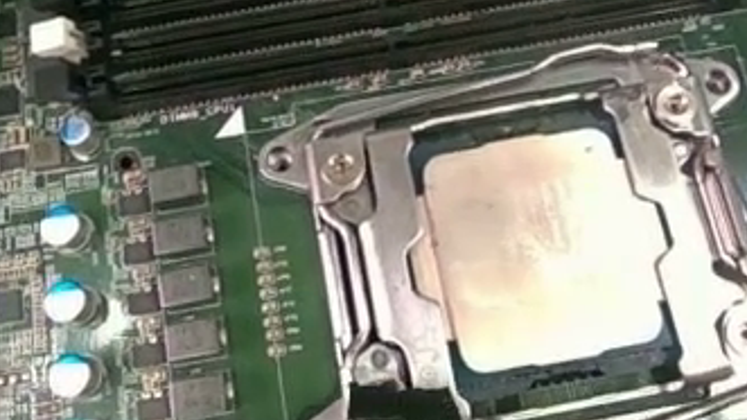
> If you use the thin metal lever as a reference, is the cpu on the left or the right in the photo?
Left.
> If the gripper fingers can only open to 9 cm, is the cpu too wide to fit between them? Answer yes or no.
No.
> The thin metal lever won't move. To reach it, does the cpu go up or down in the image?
Down.
